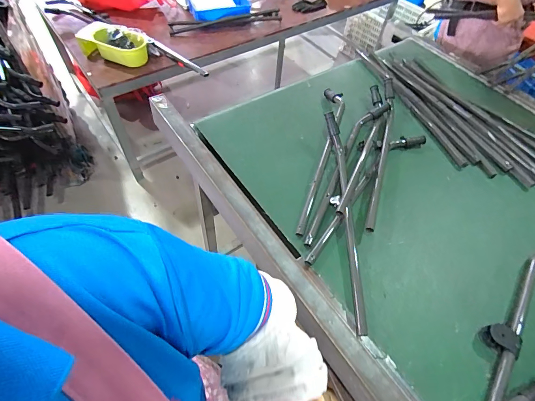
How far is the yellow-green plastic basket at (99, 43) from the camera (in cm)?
138.1
